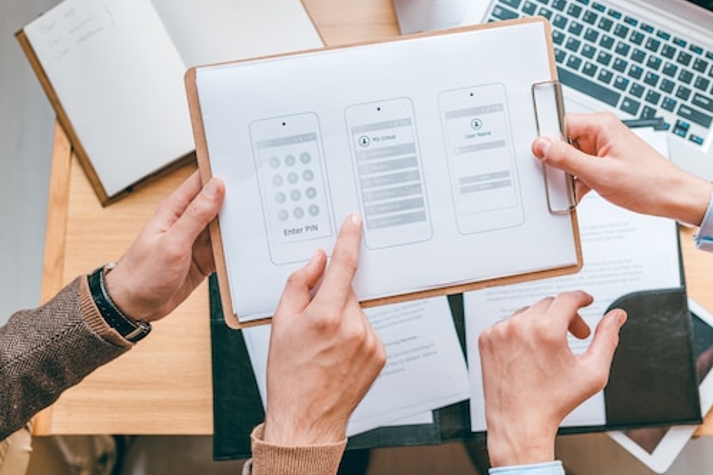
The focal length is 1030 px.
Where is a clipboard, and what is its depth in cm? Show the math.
Position in the image: (352, 173)
Edge pixels: (204, 176), (570, 179)
Apparent size = √((570 − 204)² + (179 − 176)²) = 366 px
Actual size ≈ 32.5 cm
Distance = focal length × actual size / apparent size = 1030 × 32.5 / 366 = 91.5 cm
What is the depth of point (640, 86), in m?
1.103
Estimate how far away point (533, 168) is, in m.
0.910
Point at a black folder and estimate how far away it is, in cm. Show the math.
Position in the image: (627, 388)
Edge pixels: (215, 401), (692, 366)
Apparent size = √((692 − 215)² + (401 − 366)²) = 478 px
Actual size ≈ 49.5 cm
Distance = focal length × actual size / apparent size = 1030 × 49.5 / 478 = 106.7 cm
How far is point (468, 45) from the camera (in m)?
0.918
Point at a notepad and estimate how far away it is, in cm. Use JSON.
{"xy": [155, 47], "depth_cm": 109.0}
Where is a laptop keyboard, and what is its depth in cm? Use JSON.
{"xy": [623, 56], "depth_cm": 110.9}
